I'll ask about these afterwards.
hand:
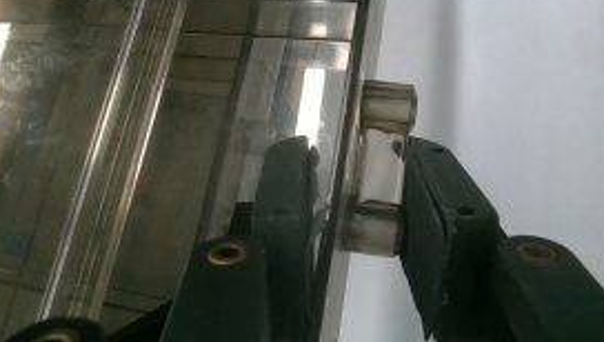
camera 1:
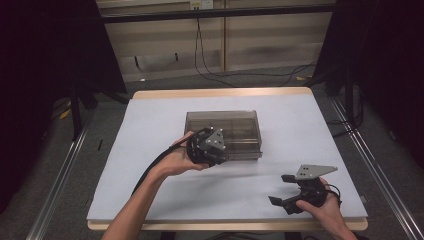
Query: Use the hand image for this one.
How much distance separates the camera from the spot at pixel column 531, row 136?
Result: From where the picture was taken, the spot at pixel column 531, row 136 is about 0.18m away.
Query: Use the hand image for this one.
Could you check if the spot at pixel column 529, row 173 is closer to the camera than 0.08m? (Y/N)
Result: N
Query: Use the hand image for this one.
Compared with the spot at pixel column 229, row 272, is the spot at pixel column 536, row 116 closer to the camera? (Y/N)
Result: N
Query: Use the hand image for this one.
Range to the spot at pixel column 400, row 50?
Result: The spot at pixel column 400, row 50 is at a depth of 0.19m.
